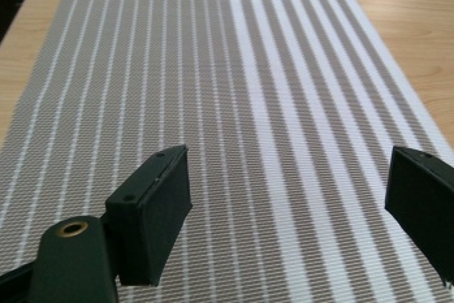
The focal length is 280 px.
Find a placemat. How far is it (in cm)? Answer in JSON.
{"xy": [253, 76], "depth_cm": 22.6}
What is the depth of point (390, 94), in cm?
24.2
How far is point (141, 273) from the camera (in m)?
0.068
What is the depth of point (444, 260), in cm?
7.2
